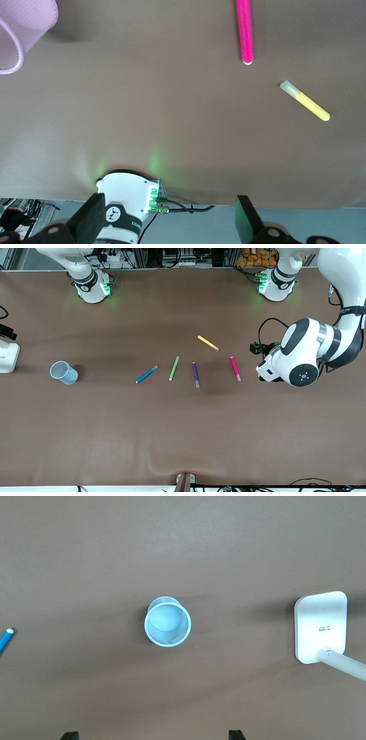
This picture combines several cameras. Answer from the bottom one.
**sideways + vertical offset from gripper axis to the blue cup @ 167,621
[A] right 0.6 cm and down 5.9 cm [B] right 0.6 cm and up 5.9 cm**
B

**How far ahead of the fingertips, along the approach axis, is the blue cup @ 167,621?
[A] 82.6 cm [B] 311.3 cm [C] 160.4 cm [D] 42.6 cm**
D

